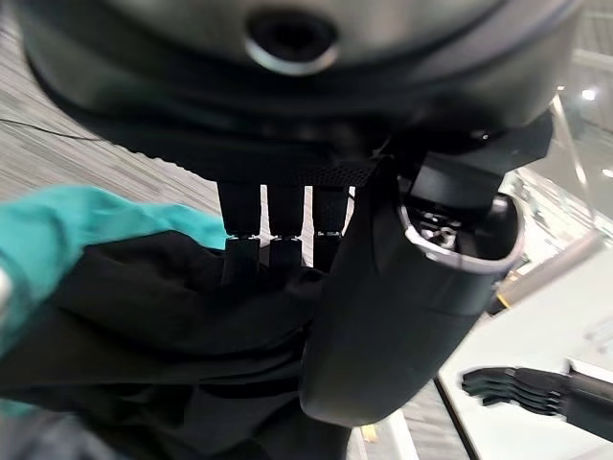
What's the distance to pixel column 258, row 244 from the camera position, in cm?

14.9 centimetres.

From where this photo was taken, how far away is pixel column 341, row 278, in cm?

8.8 centimetres.

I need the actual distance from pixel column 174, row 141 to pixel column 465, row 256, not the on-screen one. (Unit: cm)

7.3 centimetres.

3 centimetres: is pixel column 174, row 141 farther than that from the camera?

Yes.

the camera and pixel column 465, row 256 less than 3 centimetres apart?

No.

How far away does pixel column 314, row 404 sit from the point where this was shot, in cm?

11.2 centimetres.

